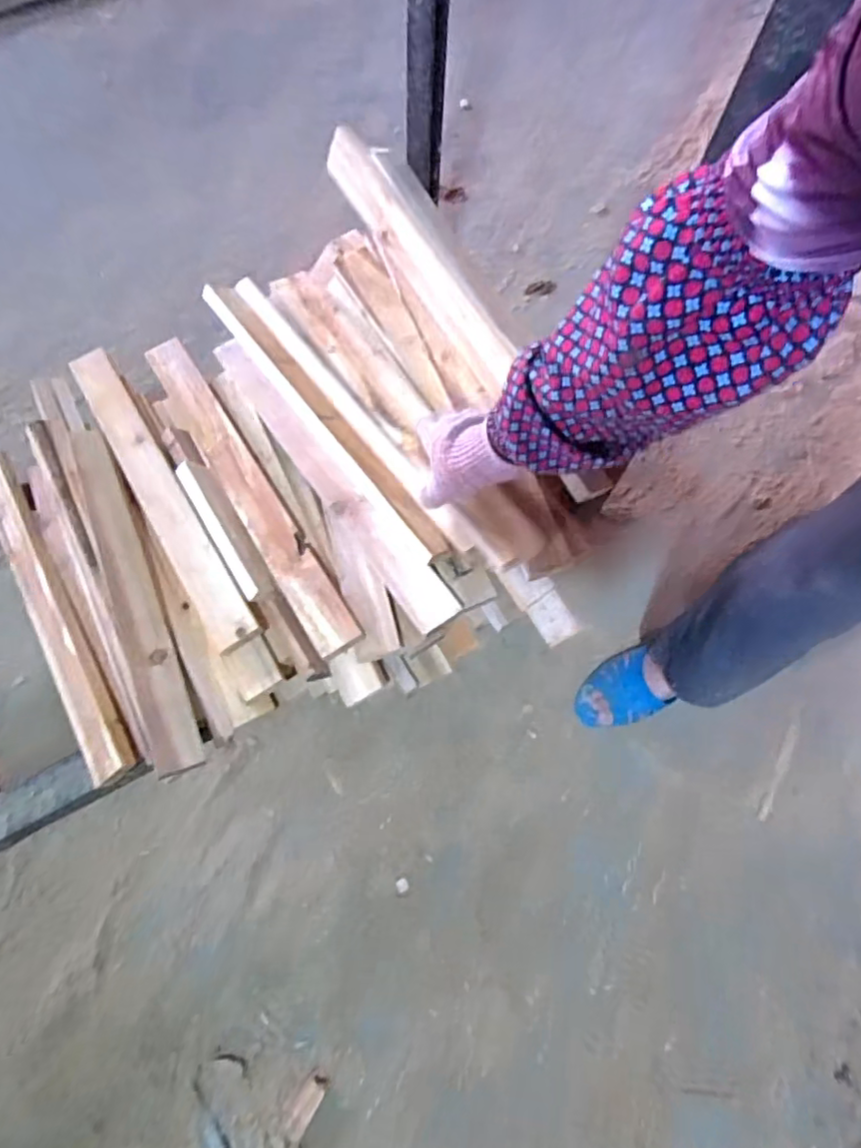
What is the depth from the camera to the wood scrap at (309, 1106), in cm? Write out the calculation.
Edges: (326, 1077), (290, 1147)
Real size across the line of sight: about 9.3 cm
Size in the image = sqrt((326 - 290)^2 + (1147 - 1077)^2) = 79 px
Focal length: about 590 px
Depth = focal length * real size / size in the image = 590 * 9.3 / 79 = 69.5 cm
